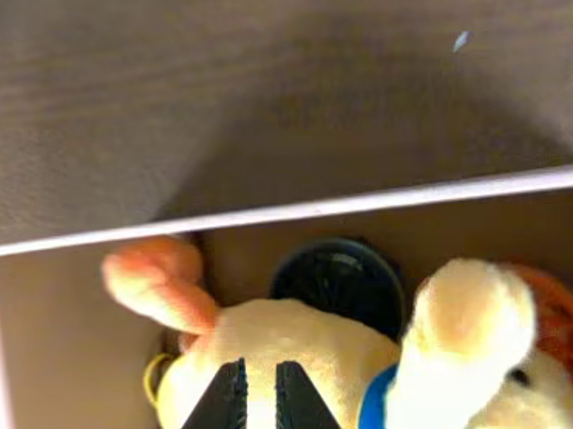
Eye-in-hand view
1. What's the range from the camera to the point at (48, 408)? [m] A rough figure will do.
0.17 m
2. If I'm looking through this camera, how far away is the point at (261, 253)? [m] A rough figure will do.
0.22 m
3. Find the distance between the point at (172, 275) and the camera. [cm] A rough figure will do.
17 cm
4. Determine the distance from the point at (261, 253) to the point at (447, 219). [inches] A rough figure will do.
3 in
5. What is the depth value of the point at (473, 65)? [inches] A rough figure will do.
7 in
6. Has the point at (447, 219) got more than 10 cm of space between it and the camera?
yes
